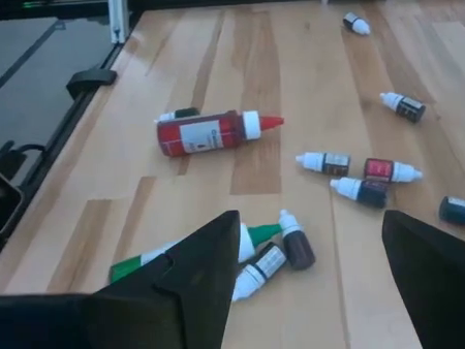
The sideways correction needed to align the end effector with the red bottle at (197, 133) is 8.8 centimeters left.
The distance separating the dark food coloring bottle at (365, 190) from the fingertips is 17.5 centimeters.
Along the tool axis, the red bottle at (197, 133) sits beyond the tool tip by 21.0 centimeters.
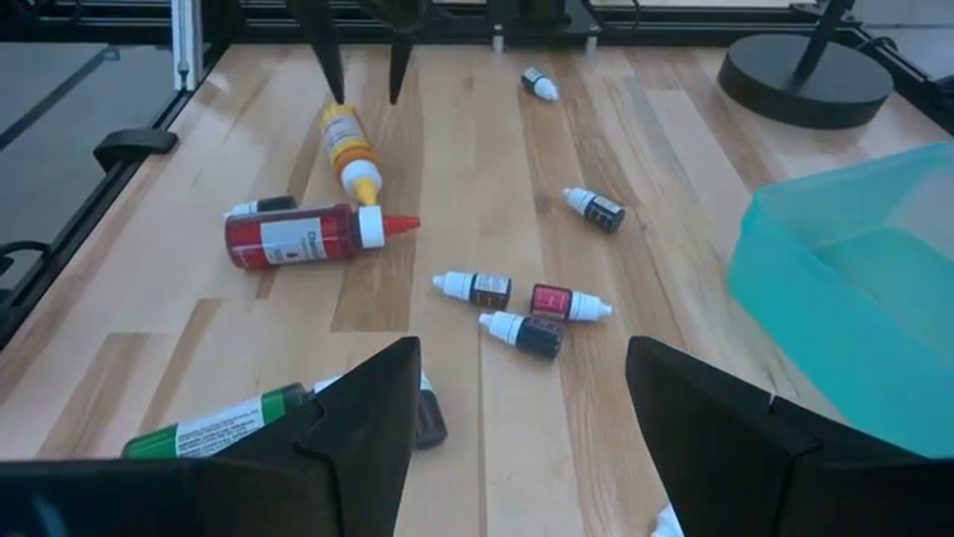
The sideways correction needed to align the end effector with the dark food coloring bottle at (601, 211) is 7.6 centimeters right.
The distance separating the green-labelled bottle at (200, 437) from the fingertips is 17.5 centimeters.
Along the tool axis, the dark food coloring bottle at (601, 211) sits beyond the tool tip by 24.3 centimeters.
